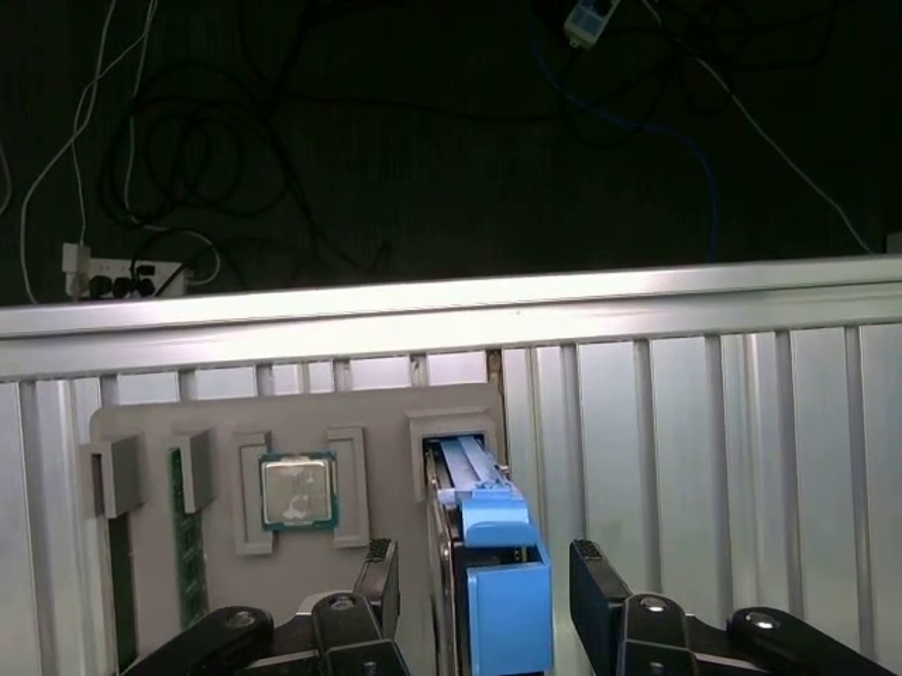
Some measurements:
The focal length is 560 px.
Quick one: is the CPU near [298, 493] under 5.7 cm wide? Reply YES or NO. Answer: YES.
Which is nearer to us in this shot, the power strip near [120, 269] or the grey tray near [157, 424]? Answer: The grey tray.
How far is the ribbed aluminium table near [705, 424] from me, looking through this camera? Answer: Approximately 30.0 cm.
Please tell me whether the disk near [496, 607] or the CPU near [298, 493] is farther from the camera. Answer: The CPU.
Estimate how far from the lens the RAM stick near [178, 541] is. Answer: Approximately 25.2 cm.
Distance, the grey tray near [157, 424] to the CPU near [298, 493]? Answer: Approximately 7.9 cm.
